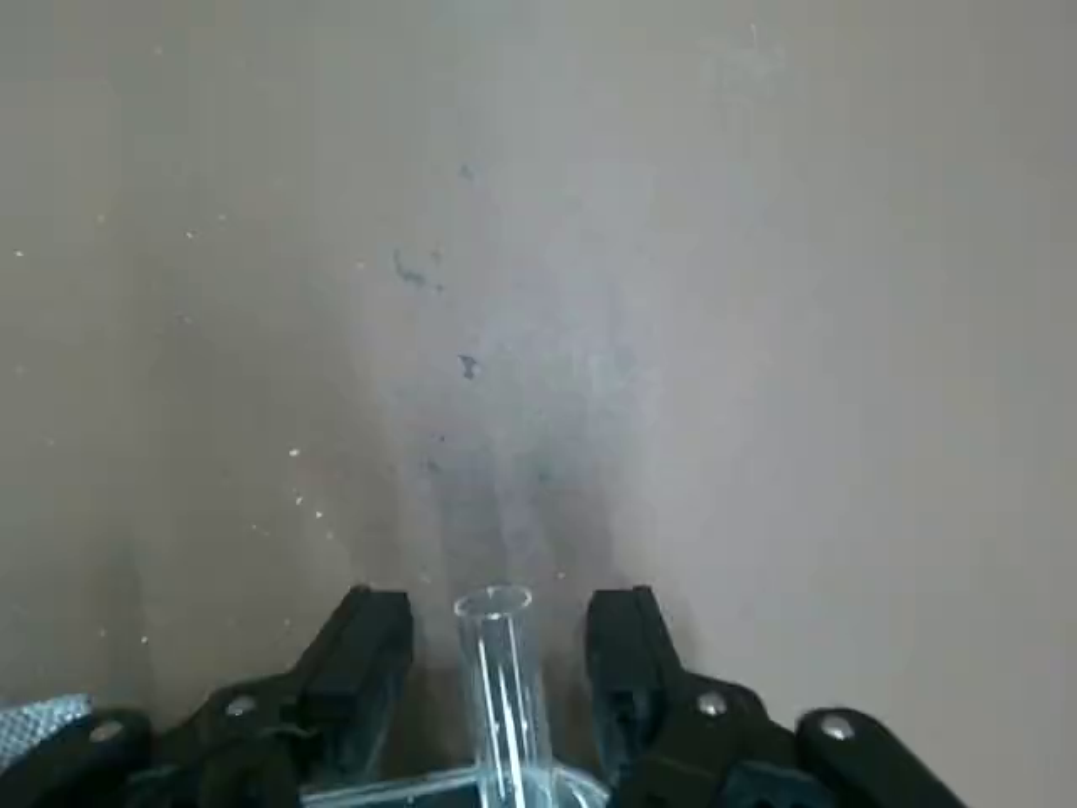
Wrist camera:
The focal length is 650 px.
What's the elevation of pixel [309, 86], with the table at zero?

0.0 cm

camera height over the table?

19.4 cm

